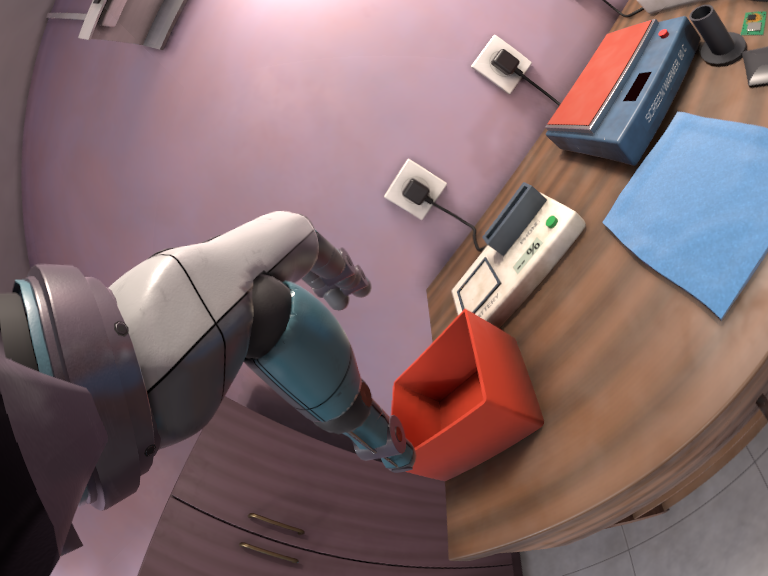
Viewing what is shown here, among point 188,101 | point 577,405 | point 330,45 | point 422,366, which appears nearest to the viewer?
point 577,405

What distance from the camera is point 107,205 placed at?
21.45 inches

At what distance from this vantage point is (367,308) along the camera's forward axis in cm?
64.9

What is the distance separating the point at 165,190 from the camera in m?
0.529

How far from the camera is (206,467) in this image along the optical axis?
497 millimetres

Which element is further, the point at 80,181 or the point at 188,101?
the point at 80,181

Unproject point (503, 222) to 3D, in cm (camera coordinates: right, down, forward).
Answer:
(13.7, -7.5, 31.6)

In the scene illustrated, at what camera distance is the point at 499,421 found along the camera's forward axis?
0.191 m

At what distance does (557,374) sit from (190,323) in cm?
25.1

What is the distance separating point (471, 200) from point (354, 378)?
1.581ft

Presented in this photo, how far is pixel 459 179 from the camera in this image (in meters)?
0.501

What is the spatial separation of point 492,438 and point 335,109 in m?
0.527

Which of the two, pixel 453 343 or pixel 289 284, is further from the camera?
pixel 453 343

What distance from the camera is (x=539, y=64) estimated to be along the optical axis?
14.75 inches

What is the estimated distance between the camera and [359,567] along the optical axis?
47.4 centimetres

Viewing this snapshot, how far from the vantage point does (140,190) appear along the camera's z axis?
0.527 meters

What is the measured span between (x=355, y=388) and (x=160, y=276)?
0.085 meters

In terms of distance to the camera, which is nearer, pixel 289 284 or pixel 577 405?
pixel 289 284

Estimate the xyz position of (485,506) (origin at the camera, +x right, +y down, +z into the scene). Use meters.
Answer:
(0.086, 0.185, 0.193)

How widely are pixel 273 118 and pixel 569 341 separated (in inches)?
22.24

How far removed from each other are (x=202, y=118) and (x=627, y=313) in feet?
2.358

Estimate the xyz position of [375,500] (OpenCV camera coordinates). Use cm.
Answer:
(-2.3, 57.2, 65.5)

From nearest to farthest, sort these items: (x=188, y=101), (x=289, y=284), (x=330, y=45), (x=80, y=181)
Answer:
(x=289, y=284) < (x=330, y=45) < (x=188, y=101) < (x=80, y=181)
